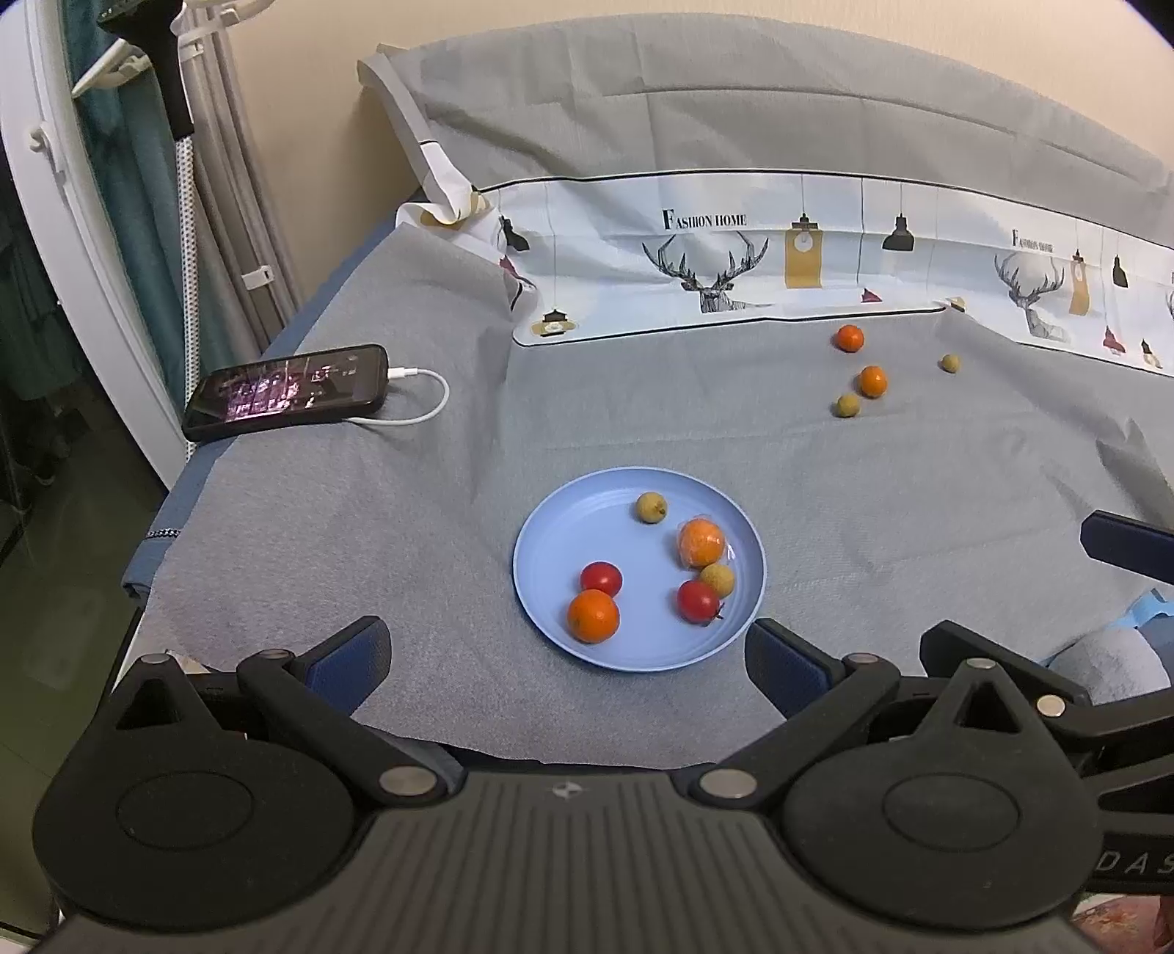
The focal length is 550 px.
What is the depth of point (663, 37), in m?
0.557
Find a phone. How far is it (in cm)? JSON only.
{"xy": [344, 382], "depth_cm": 36.8}
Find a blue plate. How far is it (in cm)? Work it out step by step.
Location: (585, 521)
Opposite edges: (513, 569), (764, 569)
Size in the image = 764 - 513 = 251 px
Real size ≈ 19.9 cm
Depth = focal length × real size / size in the image = 550 × 19.9 / 251 = 43.6 cm
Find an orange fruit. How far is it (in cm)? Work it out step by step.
Location: (593, 614)
Opposite edges: (593, 589), (593, 643)
Size in the image = 643 - 589 = 54 px
Real size ≈ 3.9 cm
Depth = focal length × real size / size in the image = 550 × 3.9 / 54 = 39.7 cm
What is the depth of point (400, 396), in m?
0.397
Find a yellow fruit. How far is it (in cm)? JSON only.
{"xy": [715, 574], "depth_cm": 41.1}
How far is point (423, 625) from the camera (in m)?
0.323
